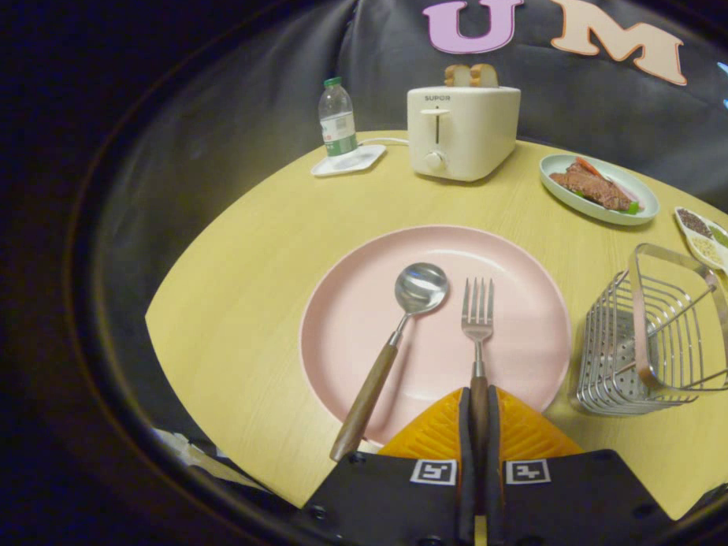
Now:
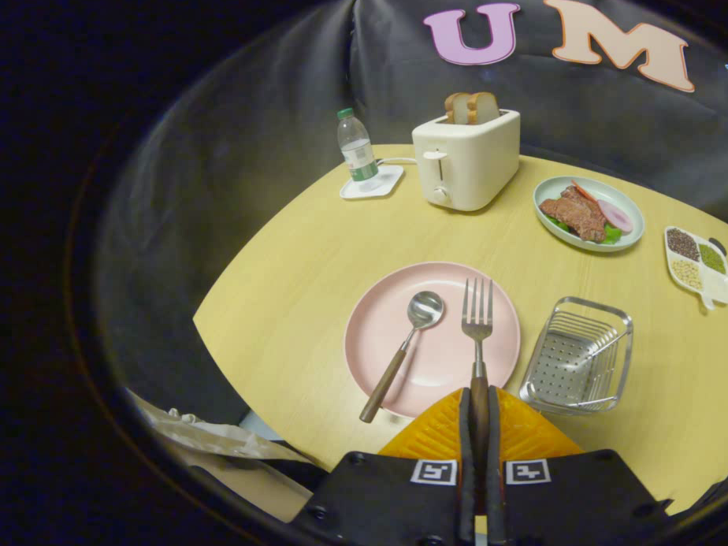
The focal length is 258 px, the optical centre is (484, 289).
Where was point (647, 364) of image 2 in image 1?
[697, 345]
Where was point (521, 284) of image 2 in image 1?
[542, 256]
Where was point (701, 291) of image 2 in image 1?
[723, 266]
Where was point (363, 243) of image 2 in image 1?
[335, 217]
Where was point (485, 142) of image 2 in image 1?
[490, 106]
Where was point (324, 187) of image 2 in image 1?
[294, 170]
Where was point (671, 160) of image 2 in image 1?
[665, 149]
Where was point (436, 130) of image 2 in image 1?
[436, 89]
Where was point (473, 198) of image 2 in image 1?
[473, 166]
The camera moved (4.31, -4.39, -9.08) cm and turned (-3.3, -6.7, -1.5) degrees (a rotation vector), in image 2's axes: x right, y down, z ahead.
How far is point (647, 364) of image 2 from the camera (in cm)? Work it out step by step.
Match in image 1: (697, 345)
Lens distortion: too large to triangulate
Estimated depth ≈ 26.8 cm
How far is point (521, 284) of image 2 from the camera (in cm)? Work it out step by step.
Match in image 1: (542, 256)
Lens distortion: small
With the camera's turn undone = (542, 256) rotated by (3.3, 6.7, 1.5) degrees = (577, 241)
Disparity in x = 577 - 521 = 56 px
Pixels from centre = 577 - 484 = 93 px
Depth = (focal length × move right - pixels from centre × move ahead) / disparity = (258 × 4.31 - 93 × (-9.08)) / 56 = (1111.98 - (-844.44)) / 56 = 1956.42 / 56 = 34.9 cm
